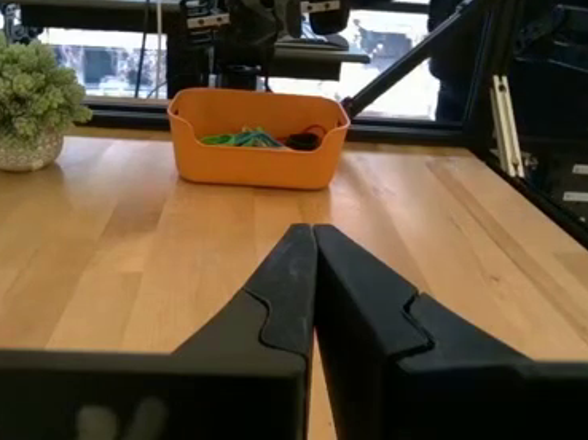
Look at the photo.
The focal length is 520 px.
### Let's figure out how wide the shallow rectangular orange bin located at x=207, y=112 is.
18.5cm

